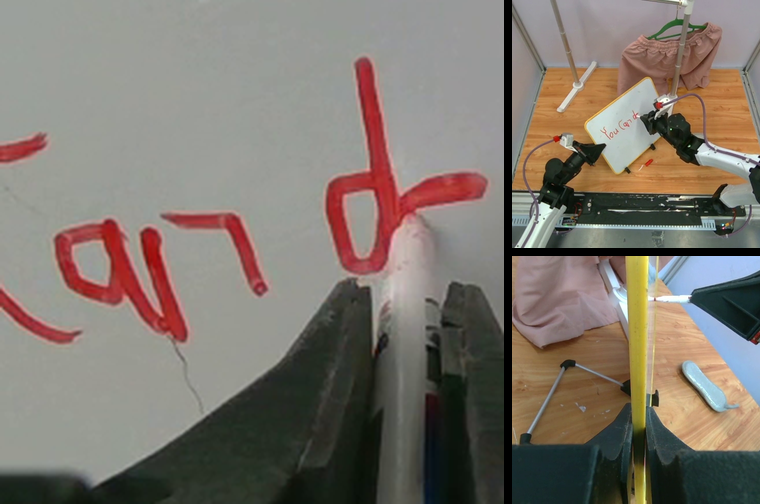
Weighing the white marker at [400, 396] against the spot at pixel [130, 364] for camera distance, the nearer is the white marker at [400, 396].
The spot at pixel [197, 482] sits 8 cm from the camera.
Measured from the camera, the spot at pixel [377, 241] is 19 cm away.
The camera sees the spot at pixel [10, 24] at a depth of 19 cm.
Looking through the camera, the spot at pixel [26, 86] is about 19 cm away.
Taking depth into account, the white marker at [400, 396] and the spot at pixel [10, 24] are 10 cm apart.
